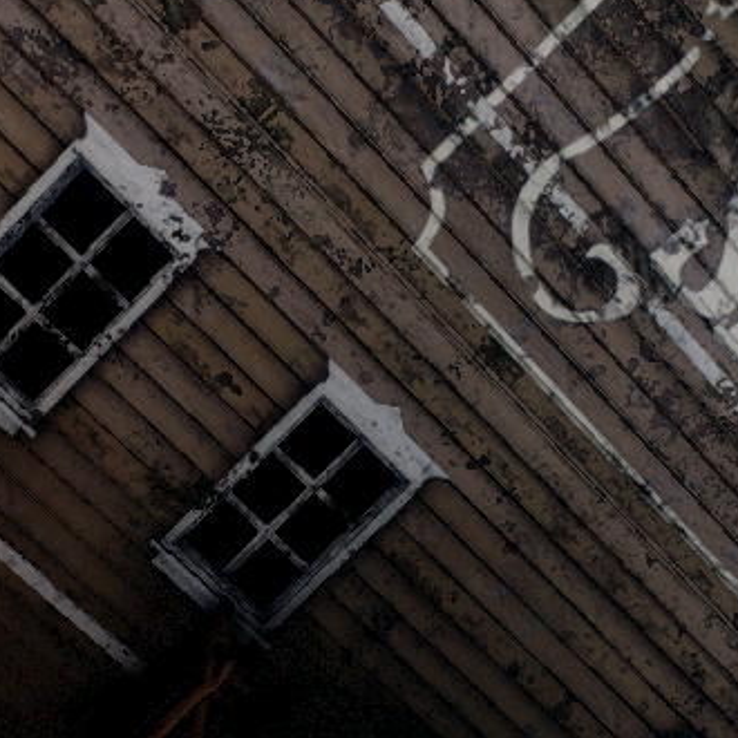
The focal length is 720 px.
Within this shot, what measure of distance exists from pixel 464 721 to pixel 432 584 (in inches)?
40.7

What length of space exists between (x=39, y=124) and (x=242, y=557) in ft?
9.55

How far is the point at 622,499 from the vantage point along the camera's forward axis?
4818 mm

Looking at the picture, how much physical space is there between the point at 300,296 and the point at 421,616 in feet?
7.38

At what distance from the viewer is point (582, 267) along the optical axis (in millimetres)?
4604

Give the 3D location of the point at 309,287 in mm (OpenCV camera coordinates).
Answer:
(-372, -481, 4391)

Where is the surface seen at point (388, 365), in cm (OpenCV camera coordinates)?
(11, 0, 451)

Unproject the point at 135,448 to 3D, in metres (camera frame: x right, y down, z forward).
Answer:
(-1.47, 0.51, 4.35)

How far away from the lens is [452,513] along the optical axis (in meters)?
4.66

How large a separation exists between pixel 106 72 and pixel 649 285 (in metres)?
3.51

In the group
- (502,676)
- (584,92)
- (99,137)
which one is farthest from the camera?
(502,676)

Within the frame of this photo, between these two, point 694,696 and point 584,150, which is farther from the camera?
point 694,696

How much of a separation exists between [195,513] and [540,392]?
232 cm

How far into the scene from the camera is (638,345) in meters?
4.72

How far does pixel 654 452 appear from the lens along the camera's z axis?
4.80 meters

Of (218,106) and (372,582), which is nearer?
(218,106)

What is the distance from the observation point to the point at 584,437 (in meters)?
4.74

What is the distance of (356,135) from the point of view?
4.36 m

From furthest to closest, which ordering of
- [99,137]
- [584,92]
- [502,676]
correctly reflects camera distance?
[502,676], [584,92], [99,137]

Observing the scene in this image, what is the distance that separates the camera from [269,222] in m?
4.33

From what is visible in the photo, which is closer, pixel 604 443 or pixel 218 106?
pixel 218 106

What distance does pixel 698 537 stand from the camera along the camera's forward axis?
16.1 ft

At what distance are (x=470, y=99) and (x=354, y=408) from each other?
6.41 ft
